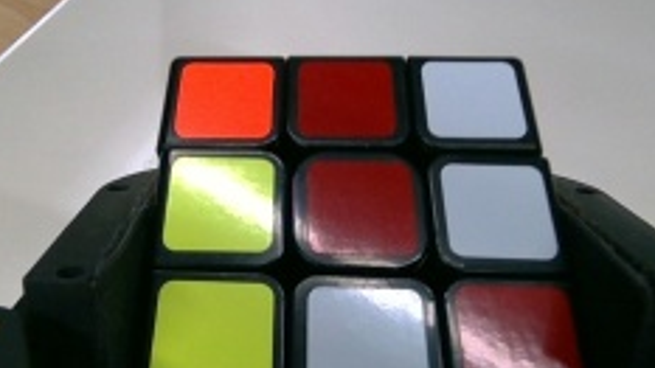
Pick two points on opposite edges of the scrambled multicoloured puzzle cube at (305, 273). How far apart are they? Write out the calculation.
Real size ≈ 5.7 cm
Opposite edges: (156, 273), (563, 273)
Apparent size = 563 - 156 = 407 px
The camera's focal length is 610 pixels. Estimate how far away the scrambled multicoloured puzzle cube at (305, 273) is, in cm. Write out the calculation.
Depth = focal length × real size / apparent size = 610 × 5.7 / 407 = 8.5 cm
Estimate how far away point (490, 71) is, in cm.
10.3
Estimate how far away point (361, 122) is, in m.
0.097
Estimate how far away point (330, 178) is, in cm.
9.2
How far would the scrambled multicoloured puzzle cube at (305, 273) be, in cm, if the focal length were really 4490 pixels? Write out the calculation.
Depth = focal length × real size / apparent size = 4490 × 5.7 / 407 = 62.9 cm
